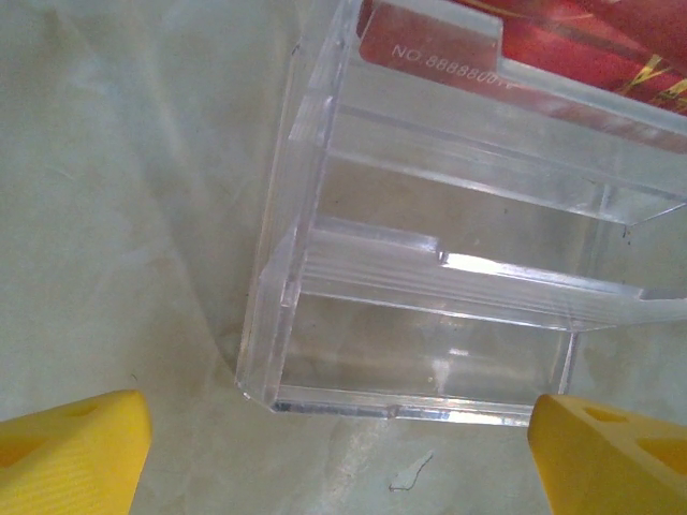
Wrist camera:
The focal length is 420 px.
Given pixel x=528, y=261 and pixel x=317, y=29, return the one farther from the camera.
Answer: pixel x=528, y=261
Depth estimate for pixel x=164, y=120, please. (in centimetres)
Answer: 10.5 cm
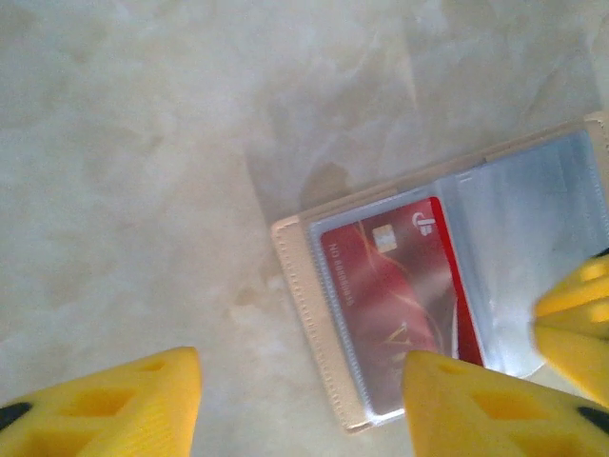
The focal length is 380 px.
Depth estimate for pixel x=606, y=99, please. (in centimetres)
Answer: 17.2 cm
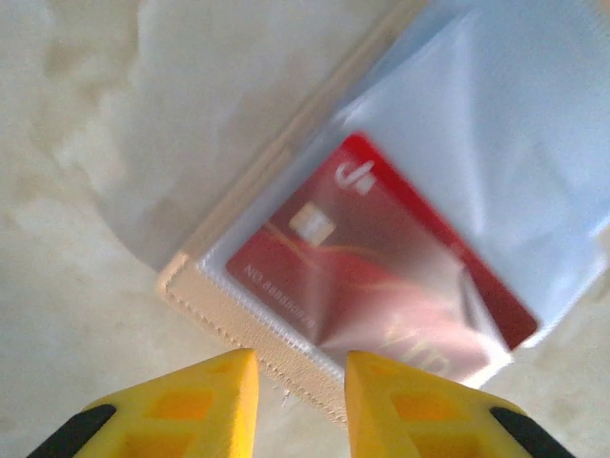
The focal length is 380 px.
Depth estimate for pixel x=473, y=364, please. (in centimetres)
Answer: 12.1 cm
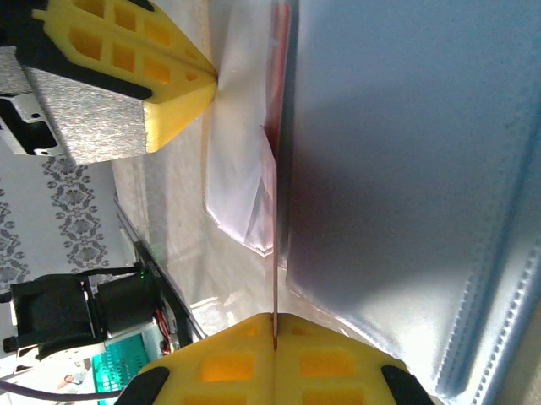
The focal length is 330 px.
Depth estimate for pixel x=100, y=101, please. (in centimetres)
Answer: 10.9 cm
